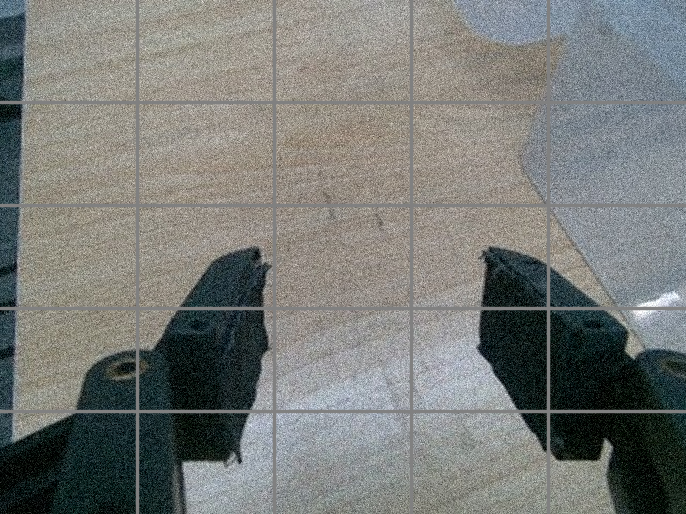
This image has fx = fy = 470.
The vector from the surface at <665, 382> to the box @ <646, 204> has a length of 5 inches.
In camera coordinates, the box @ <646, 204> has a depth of 7 inches.
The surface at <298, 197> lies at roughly 9 inches from the camera.
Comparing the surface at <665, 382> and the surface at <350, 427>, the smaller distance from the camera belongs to the surface at <665, 382>.
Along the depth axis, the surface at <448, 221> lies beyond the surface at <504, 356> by 5 inches.
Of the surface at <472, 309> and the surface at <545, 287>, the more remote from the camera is the surface at <472, 309>.
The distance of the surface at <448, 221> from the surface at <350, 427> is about 4 inches.
